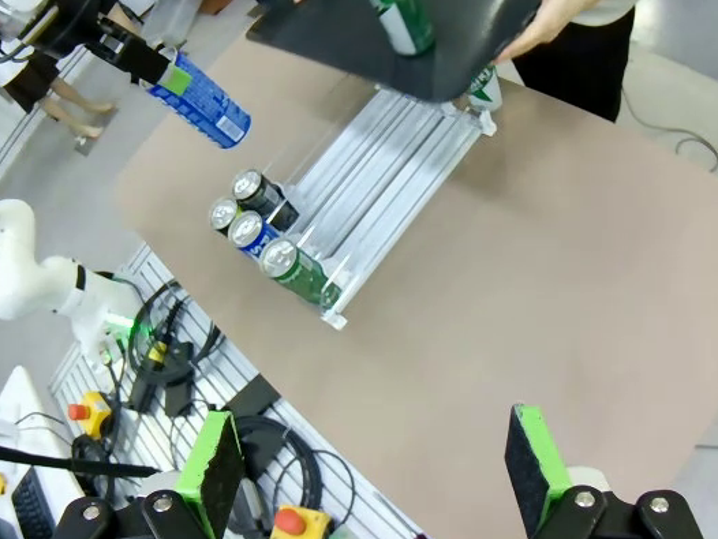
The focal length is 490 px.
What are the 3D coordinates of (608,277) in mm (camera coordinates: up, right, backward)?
(-11, 309, -565)

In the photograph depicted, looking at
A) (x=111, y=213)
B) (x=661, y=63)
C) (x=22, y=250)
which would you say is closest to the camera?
(x=22, y=250)

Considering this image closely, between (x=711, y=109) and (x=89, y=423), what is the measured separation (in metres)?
2.156

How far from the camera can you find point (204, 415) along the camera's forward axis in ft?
2.941

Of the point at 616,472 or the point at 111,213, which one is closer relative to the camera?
the point at 616,472

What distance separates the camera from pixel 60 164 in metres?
3.155

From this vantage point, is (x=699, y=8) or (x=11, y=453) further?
(x=699, y=8)

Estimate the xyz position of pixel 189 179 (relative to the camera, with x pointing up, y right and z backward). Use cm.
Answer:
(17.9, -34.3, -95.1)

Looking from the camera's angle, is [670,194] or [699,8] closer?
[670,194]

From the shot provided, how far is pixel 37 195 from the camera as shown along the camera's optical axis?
3147mm

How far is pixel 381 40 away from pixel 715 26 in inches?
75.69

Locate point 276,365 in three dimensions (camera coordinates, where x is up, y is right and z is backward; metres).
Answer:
(-0.138, -0.120, -0.706)

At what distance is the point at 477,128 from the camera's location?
71.7 cm

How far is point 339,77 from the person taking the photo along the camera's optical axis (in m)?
0.887

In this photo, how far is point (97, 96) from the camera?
332.4 centimetres

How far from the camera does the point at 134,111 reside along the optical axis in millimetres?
2948

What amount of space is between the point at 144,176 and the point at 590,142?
897 mm

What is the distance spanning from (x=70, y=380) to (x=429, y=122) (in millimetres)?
1044

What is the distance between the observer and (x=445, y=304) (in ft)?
2.095

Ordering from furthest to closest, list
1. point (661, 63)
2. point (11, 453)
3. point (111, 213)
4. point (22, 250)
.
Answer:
1. point (111, 213)
2. point (661, 63)
3. point (22, 250)
4. point (11, 453)

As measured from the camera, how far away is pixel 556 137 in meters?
0.664

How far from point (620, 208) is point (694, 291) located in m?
0.148

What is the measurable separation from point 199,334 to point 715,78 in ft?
6.499
